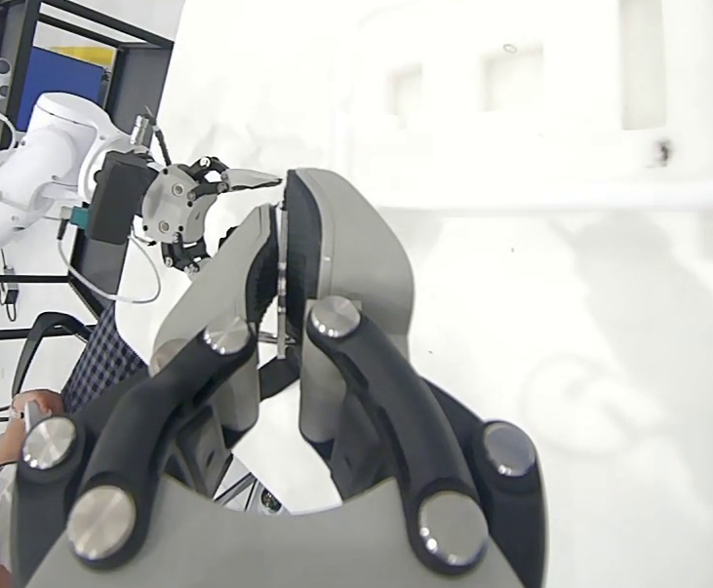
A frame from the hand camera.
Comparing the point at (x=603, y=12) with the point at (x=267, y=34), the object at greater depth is the point at (x=267, y=34).
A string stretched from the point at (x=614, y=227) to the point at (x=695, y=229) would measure 5cm.
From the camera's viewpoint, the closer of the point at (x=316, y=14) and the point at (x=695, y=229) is the point at (x=695, y=229).
